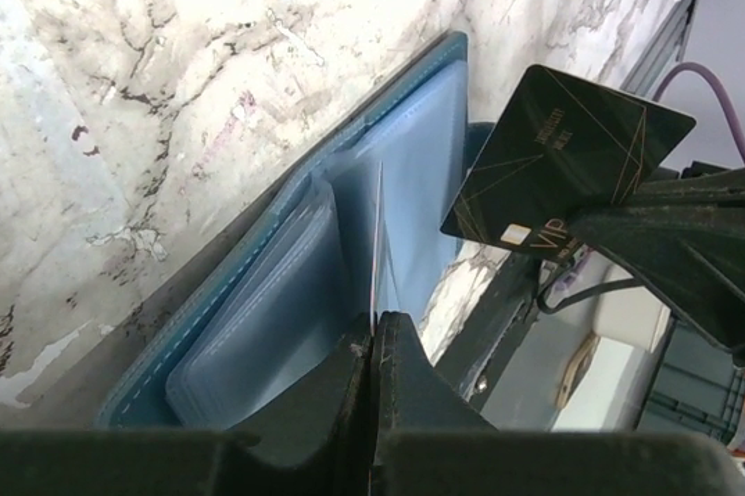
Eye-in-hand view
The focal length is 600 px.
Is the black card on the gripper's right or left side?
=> Right.
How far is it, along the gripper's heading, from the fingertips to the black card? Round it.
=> The black card is 0.07 m ahead.
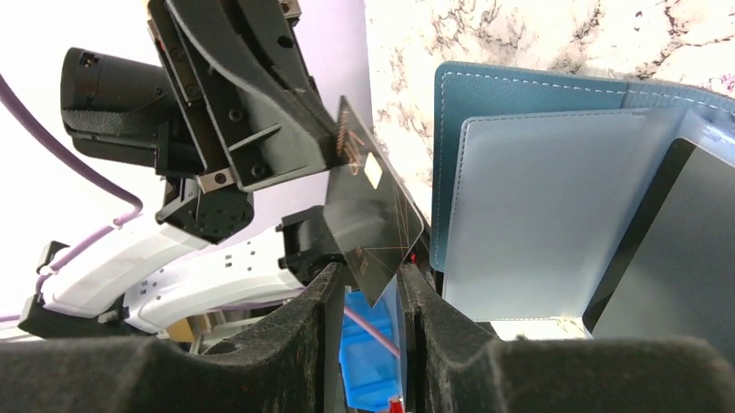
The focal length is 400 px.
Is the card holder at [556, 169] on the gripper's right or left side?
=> Right.
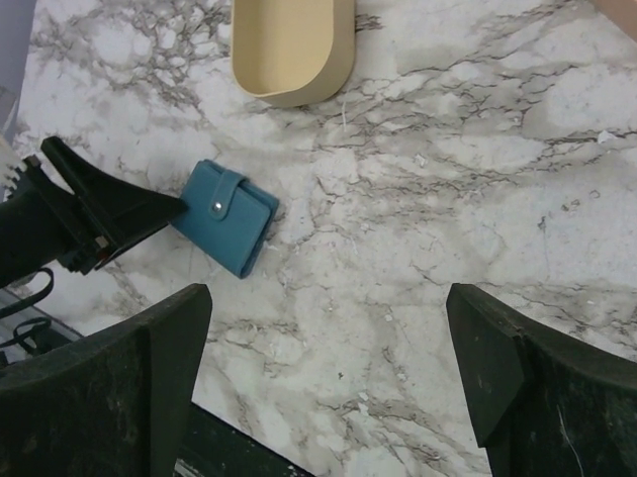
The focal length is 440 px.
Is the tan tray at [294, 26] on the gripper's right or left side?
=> Left.
